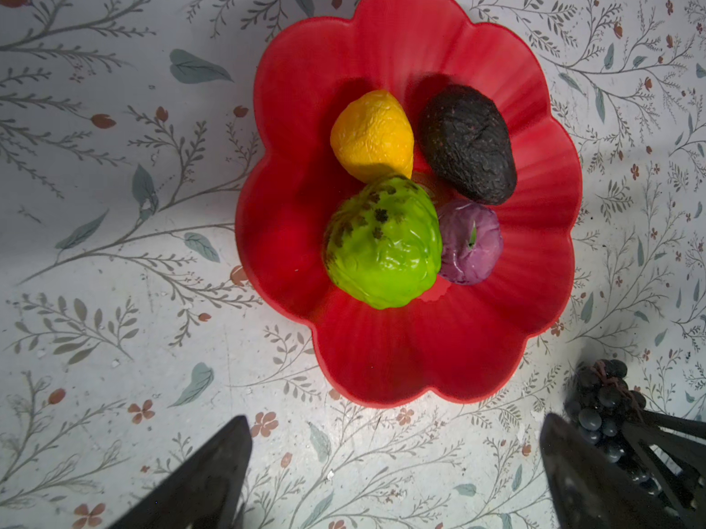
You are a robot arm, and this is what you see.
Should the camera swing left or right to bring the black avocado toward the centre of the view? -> right
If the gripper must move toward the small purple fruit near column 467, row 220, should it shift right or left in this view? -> right
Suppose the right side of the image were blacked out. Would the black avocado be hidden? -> yes
